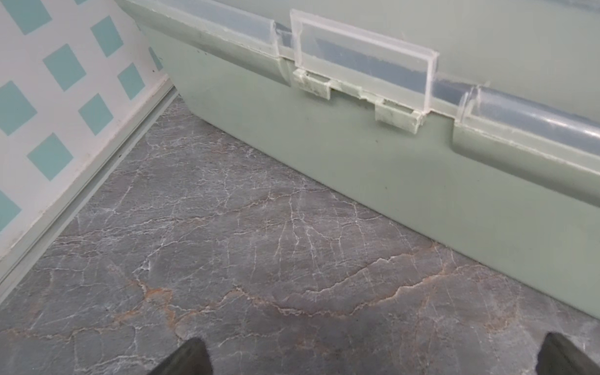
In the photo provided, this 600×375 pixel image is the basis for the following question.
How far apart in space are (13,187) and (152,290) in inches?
7.41

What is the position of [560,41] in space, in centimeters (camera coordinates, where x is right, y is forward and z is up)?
(9.6, 10.3, 5.1)

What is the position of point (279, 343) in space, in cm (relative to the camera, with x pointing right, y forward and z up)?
(-0.9, 19.0, -7.9)

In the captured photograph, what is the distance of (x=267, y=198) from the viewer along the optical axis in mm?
256

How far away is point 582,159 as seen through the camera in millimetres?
97

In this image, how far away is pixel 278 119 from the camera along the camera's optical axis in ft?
0.719

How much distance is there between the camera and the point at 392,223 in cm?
22.4

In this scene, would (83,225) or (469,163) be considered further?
(83,225)

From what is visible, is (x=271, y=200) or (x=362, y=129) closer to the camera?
(x=362, y=129)

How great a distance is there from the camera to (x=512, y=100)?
0.351 ft

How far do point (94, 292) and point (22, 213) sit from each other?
158 mm

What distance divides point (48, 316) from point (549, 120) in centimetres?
27.5

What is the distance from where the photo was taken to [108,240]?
25.4 cm

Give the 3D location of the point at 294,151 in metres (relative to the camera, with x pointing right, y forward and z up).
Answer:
(-0.002, 0.237, 0.024)

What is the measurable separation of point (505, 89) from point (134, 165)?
278mm

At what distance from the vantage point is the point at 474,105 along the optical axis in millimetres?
114

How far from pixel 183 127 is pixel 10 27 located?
0.463ft

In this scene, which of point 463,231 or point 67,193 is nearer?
point 463,231

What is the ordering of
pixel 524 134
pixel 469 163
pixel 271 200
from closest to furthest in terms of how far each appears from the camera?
pixel 524 134 < pixel 469 163 < pixel 271 200

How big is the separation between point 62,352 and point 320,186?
169 millimetres

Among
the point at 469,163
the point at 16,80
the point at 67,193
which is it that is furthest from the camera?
the point at 67,193

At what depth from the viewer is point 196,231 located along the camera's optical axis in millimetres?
247

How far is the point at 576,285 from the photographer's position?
0.147m
